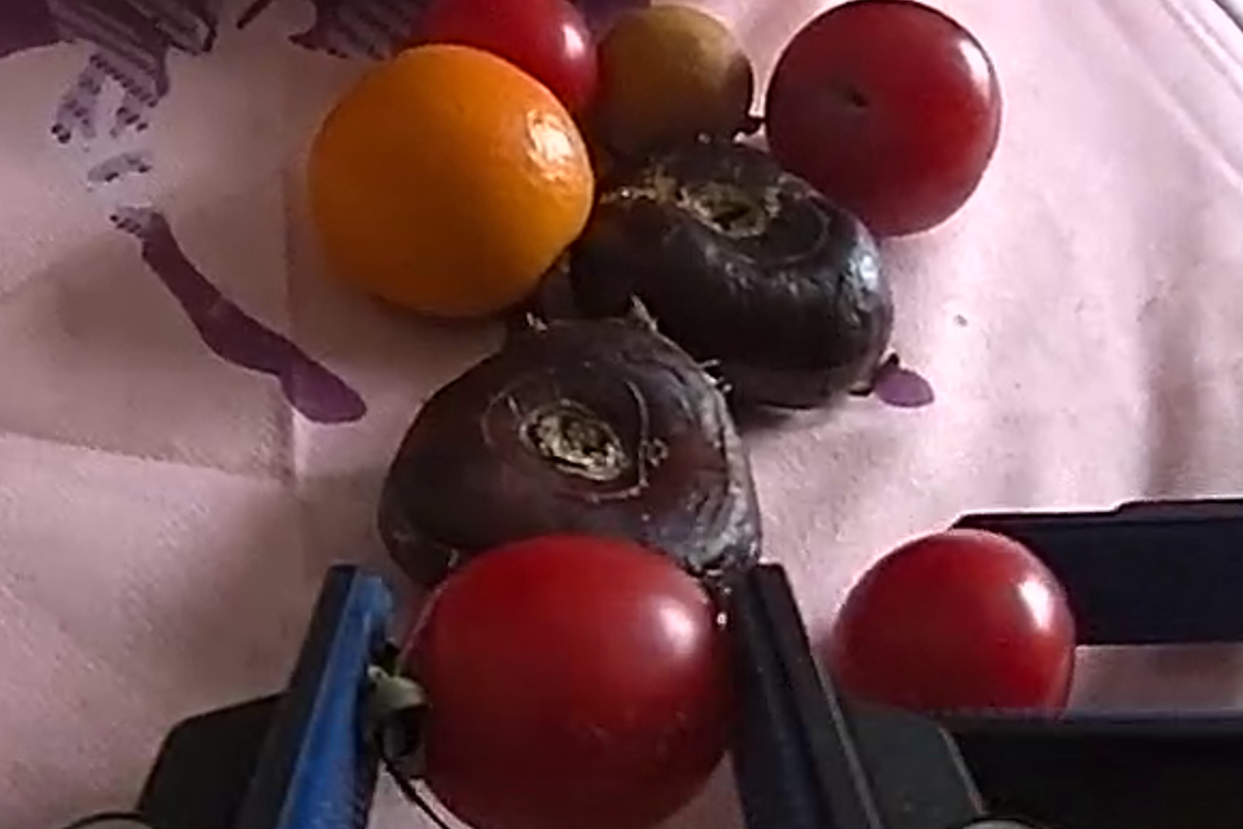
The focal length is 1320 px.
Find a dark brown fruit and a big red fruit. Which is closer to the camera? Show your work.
Dark brown fruit: at (575, 425), depth ≈ 14.5 cm
Big red fruit: at (886, 97), depth ≈ 19.9 cm
Compare the depths: 14.5 < 19.9
Answer: dark brown fruit
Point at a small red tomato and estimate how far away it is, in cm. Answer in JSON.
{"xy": [575, 675], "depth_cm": 10.5}
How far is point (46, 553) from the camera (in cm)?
14.0
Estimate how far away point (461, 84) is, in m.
0.17
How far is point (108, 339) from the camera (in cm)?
16.5
